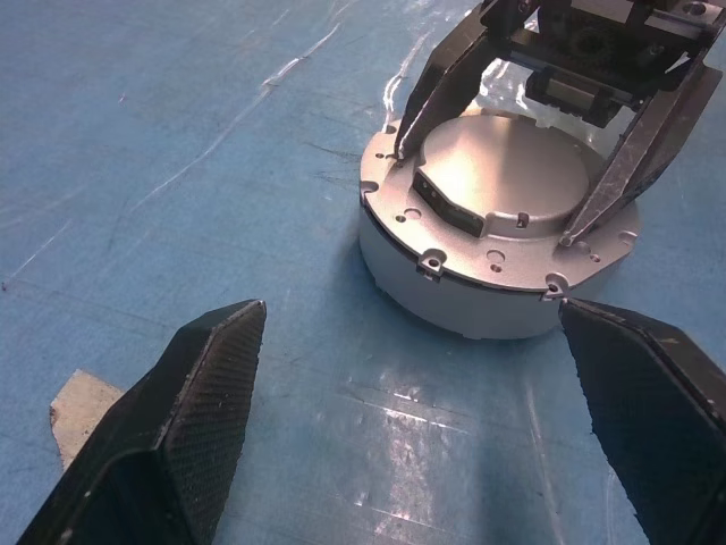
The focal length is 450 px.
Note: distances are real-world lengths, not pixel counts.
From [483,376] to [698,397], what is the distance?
0.084 metres

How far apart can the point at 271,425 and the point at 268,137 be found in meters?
0.142

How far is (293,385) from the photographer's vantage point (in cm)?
14.0

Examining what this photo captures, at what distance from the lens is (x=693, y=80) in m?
0.131

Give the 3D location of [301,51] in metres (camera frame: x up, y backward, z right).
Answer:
(0.138, -0.273, -0.039)

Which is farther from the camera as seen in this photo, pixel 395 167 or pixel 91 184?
pixel 91 184

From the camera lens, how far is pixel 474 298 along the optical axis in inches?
5.01

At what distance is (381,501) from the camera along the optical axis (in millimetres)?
119

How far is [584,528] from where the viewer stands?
0.383 feet

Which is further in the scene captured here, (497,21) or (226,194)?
(226,194)

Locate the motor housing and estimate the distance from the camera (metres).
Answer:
(492, 256), 0.129 metres

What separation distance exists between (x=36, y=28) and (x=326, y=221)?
0.248 metres

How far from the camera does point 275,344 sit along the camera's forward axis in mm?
149

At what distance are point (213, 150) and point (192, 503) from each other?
176 millimetres

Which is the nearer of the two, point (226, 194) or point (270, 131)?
point (226, 194)

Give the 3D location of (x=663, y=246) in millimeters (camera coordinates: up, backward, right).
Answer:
(12, -182, 124)

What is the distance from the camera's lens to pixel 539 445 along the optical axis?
0.426 ft

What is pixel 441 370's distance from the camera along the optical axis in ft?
0.474
